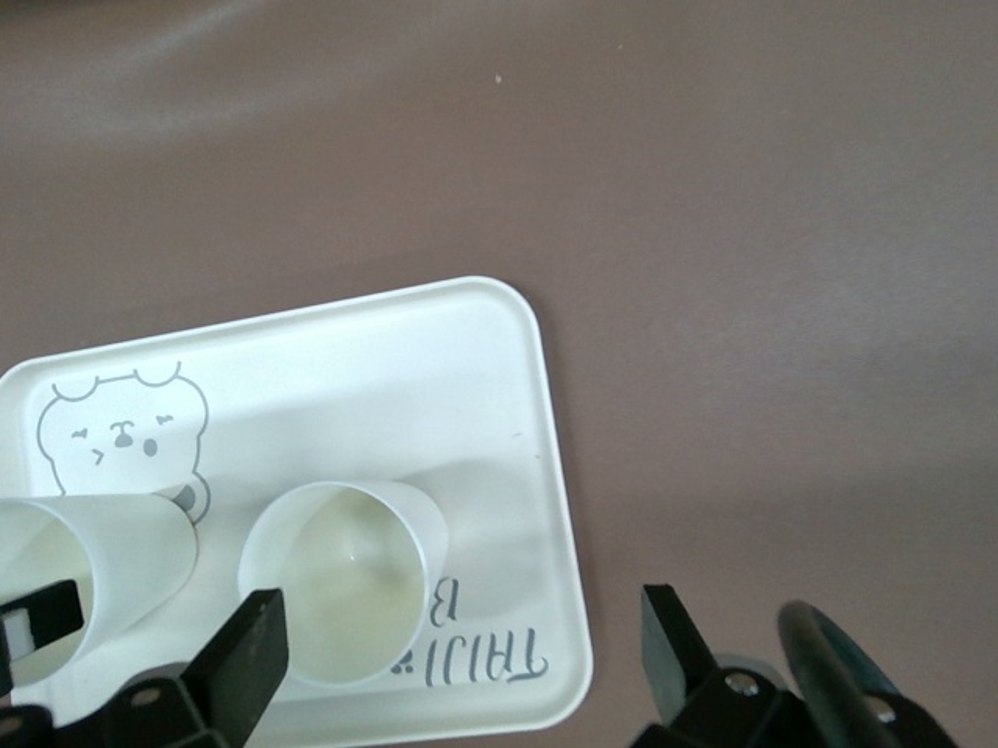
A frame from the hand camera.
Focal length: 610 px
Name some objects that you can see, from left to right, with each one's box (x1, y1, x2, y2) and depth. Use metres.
- white tray: [0, 277, 593, 748]; 0.308 m
- white cup: [0, 494, 196, 687]; 0.262 m
- white cup: [239, 480, 448, 687]; 0.303 m

